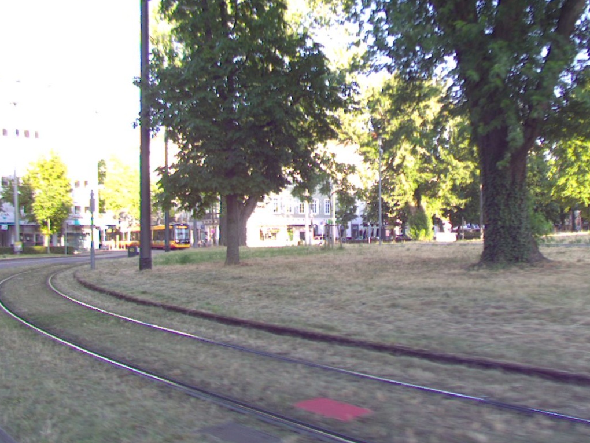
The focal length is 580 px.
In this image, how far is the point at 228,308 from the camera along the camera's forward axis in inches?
397

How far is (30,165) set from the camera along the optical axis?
61659mm

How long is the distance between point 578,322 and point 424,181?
2339 inches

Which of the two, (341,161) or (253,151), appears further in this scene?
(341,161)

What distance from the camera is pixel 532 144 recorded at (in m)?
12.3

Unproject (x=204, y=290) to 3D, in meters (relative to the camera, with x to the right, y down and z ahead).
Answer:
(-1.96, 1.48, 12.78)

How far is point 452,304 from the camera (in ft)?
26.9

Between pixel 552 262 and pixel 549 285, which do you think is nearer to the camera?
pixel 549 285

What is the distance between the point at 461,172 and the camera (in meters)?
55.9

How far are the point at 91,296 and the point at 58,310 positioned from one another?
3161 millimetres

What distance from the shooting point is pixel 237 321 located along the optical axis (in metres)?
9.09

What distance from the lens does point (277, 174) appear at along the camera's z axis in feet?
65.8

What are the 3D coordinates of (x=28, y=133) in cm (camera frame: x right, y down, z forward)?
(-3271, -1054, 7427)

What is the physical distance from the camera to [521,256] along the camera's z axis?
1310cm

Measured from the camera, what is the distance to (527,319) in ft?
22.8

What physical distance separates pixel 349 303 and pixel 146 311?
4275 millimetres

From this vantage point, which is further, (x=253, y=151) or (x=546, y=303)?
(x=253, y=151)

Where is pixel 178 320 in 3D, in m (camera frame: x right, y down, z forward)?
(-1.97, 1.64, 9.98)

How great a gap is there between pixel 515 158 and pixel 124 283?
35.5 ft

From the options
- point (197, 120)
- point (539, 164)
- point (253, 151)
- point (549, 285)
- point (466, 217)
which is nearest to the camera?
point (549, 285)

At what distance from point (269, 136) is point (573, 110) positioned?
1149 centimetres

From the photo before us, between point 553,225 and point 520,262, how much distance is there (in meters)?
1.61

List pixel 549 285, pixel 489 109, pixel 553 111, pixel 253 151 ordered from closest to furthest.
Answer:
pixel 549 285
pixel 553 111
pixel 489 109
pixel 253 151
